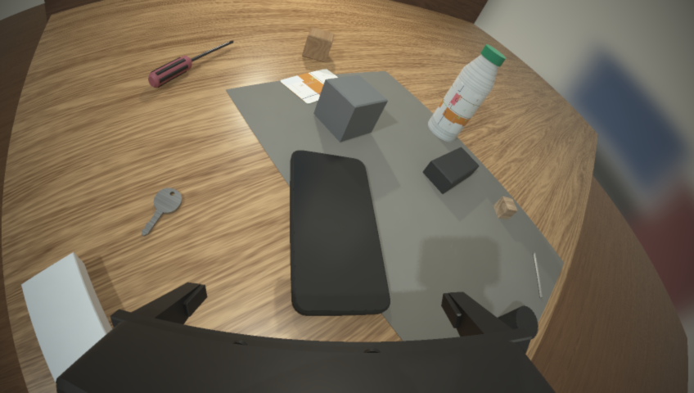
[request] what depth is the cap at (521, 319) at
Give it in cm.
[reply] ~20.5 cm.
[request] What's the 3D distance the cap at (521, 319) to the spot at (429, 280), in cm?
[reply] ~9.1 cm.
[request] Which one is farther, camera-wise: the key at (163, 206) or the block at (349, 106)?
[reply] The block.
